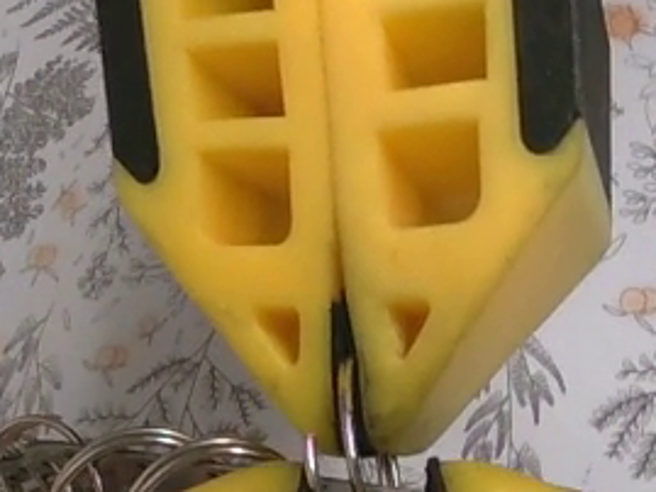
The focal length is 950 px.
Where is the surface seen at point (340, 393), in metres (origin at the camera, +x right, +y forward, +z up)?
(0.001, 0.098, -0.015)

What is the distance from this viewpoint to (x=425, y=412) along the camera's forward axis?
9.8 cm

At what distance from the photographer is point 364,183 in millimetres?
94

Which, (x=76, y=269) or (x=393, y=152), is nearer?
(x=393, y=152)

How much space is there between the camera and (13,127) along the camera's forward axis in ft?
1.568

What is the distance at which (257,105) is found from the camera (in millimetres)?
108

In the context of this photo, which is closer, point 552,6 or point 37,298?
point 552,6

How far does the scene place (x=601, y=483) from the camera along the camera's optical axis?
0.296 m

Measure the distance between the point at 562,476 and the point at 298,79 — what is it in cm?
23.6

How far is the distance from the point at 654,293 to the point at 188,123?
255mm

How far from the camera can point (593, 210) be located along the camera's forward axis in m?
0.098

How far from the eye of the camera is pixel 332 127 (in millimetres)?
95

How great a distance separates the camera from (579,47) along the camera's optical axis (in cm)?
8.7

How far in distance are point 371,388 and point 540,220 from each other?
0.024 m

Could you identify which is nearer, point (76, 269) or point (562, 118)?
point (562, 118)

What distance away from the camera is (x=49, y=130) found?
0.467m

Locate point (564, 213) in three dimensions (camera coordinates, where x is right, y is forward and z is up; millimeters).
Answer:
(23, 92, 3)

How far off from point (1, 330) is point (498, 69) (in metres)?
0.361

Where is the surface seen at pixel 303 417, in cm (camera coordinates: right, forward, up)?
(-0.2, 10.0, -1.7)

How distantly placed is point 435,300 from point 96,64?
42.1 centimetres

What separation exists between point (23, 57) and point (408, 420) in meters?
0.459
